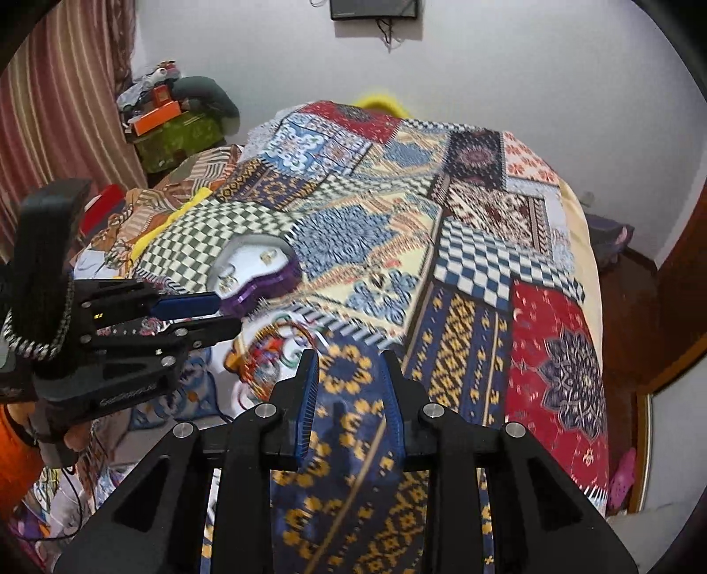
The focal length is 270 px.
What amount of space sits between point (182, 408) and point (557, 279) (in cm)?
39.5

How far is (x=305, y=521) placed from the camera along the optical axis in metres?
0.106

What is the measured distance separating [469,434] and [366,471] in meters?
0.100

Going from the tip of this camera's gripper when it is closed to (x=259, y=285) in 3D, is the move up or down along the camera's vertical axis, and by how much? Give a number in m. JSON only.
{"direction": "up", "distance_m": 0.042}

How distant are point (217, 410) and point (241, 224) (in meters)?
0.289

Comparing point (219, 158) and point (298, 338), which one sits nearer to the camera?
point (298, 338)

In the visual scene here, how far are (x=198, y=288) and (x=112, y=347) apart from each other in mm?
210

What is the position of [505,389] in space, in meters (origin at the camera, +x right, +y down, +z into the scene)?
(0.129, 0.078, 0.181)

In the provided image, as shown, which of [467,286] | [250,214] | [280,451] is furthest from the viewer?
[250,214]

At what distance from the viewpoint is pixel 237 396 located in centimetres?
17.6

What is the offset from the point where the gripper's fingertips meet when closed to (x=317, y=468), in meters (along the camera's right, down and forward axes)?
(-0.017, 0.069, 0.008)

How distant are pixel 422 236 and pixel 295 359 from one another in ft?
0.591

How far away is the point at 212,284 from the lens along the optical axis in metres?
0.268

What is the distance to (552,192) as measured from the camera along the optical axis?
419mm

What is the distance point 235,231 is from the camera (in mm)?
353

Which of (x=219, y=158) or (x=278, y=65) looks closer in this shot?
(x=219, y=158)

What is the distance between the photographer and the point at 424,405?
0.259 feet

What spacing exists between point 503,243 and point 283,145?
46.6cm

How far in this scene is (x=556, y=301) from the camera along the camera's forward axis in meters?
0.227

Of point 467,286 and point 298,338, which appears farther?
point 467,286

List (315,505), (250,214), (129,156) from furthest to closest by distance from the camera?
(129,156)
(250,214)
(315,505)

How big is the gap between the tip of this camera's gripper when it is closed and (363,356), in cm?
7.2

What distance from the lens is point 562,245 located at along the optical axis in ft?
1.161

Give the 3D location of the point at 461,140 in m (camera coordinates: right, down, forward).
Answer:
(0.300, -0.386, 0.573)

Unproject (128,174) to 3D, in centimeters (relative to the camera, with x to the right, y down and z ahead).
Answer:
(-140.8, -76.9, 124.2)

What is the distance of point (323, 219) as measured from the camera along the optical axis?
337mm

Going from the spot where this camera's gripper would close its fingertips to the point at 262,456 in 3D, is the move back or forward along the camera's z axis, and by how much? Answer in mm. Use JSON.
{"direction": "back", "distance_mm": 67}
